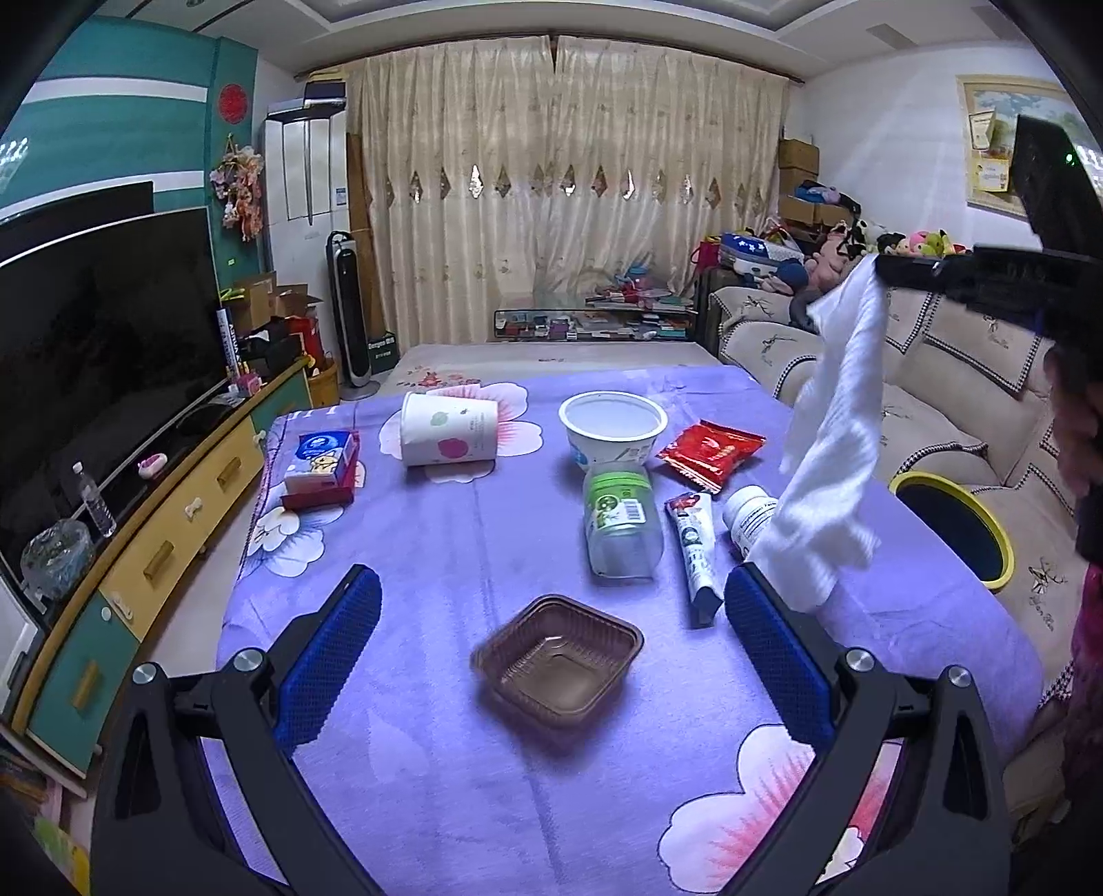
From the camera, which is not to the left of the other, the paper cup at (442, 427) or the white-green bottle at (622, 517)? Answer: the white-green bottle
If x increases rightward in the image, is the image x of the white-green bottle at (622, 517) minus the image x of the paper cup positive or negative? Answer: positive
